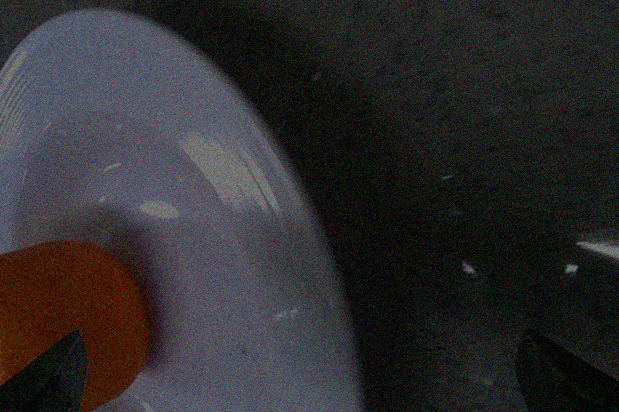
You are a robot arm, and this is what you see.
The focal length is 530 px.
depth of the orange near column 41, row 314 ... 18.0cm
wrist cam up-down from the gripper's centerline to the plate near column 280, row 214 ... up: 0.8cm
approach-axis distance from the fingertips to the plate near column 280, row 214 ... 3.8cm
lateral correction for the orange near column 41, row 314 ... left
